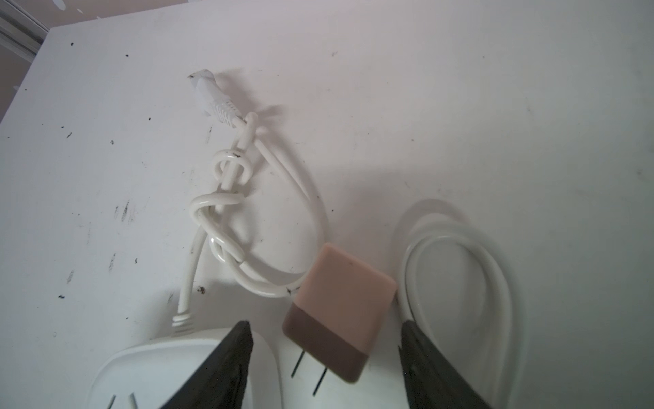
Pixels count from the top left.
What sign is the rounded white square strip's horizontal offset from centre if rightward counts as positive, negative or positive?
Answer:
negative
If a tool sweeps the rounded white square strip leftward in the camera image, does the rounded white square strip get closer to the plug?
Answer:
no
